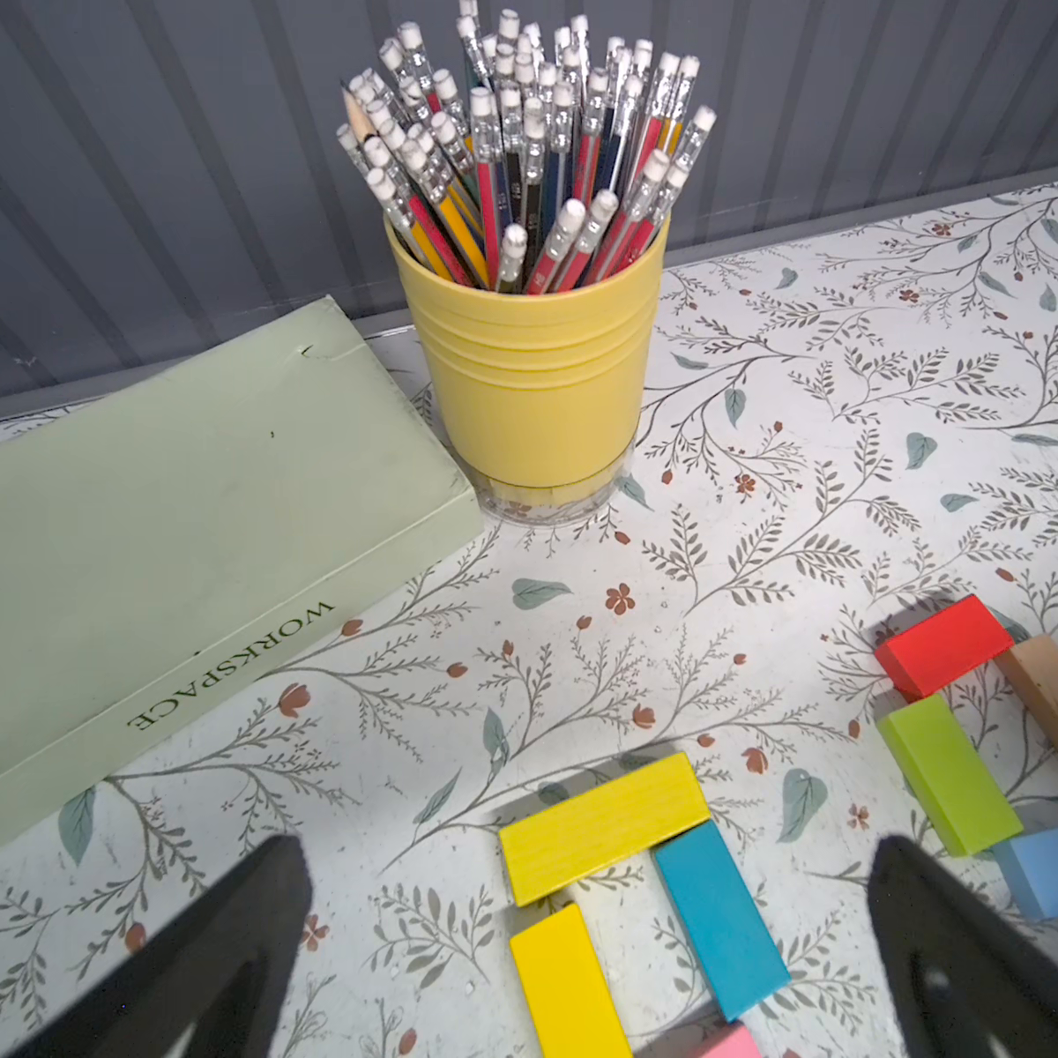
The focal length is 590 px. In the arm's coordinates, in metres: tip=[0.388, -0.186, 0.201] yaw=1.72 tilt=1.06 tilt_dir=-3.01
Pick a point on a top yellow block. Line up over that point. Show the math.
Top yellow block: at (606, 824)
Where the gripper would land: (573, 917)
Error right in the picture ≈ 0.014 m
Error up in the picture ≈ 0.032 m
Picture right, in the arm's axes = (cos(yaw), sin(yaw)) = (cos(1.72), sin(1.72)) = (-0.149, 0.989)
Picture up, in the arm's axes = (-sin(yaw), cos(yaw)) = (-0.989, -0.149)
Move = error right × picture right + error up × picture up = 0.014 × (-0.149, 0.989) + 0.032 × (-0.989, -0.149) = (-0.034, 0.009) m
Target = tip + move = (0.388, -0.186) + (-0.034, 0.009) = (0.354, -0.177) m
Distance to move = √((-0.034)² + 0.009²) = 0.035 m
Lined up to begin with (within 0.02 m)? 0.035 ≥ 0.02, so no
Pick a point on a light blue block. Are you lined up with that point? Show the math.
Light blue block: at (735, 949)
Where the gripper would land: (573, 917)
Error right in the picture ≈ 0.064 m
Error up in the picture ≈ -0.010 m
Picture right, in the arm's axes = (cos(yaw), sin(yaw)) = (cos(1.72), sin(1.72)) = (-0.149, 0.989)
Picture up, in the arm's axes = (-sin(yaw), cos(yaw)) = (-0.989, -0.149)
Move = error right × picture right + error up × picture up = 0.064 × (-0.149, 0.989) + (-0.010) × (-0.989, -0.149) = (0.000, 0.065) m
Target = tip + move = (0.388, -0.186) + (0.000, 0.065) = (0.388, -0.121) m
Distance to move = √(0.000² + 0.065²) = 0.065 m
Lined up (within 0.02 m)? 0.065 ≥ 0.02, so no
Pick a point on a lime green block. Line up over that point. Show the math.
Lime green block: at (970, 813)
Where the gripper would land: (573, 917)
Error right in the picture ≈ 0.174 m
Error up in the picture ≈ 0.036 m
Picture right, in the arm's axes = (cos(yaw), sin(yaw)) = (cos(1.72), sin(1.72)) = (-0.149, 0.989)
Picture up, in the arm's axes = (-sin(yaw), cos(yaw)) = (-0.989, -0.149)
Move = error right × picture right + error up × picture up = 0.174 × (-0.149, 0.989) + 0.036 × (-0.989, -0.149) = (-0.062, 0.167) m
Target = tip + move = (0.388, -0.186) + (-0.062, 0.167) = (0.326, -0.019) m
Distance to move = √((-0.062)² + 0.167²) = 0.178 m
Lined up to begin with (within 0.02 m)? 0.178 ≥ 0.02, so no
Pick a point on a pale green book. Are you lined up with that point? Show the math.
Pale green book: at (88, 578)
Where the gripper would land: (573, 917)
Error right in the picture ≈ -0.233 m
Error up in the picture ≈ 0.128 m
Picture right, in the arm's axes = (cos(yaw), sin(yaw)) = (cos(1.72), sin(1.72)) = (-0.149, 0.989)
Picture up, in the arm's axes = (-sin(yaw), cos(yaw)) = (-0.989, -0.149)
Move = error right × picture right + error up × picture up = -0.233 × (-0.149, 0.989) + 0.128 × (-0.989, -0.149) = (-0.092, -0.250) m
Target = tip + move = (0.388, -0.186) + (-0.092, -0.250) = (0.296, -0.436) m
Distance to move = √((-0.092)² + (-0.250)²) = 0.266 m
Lined up (within 0.02 m)? 0.266 ≥ 0.02, so no
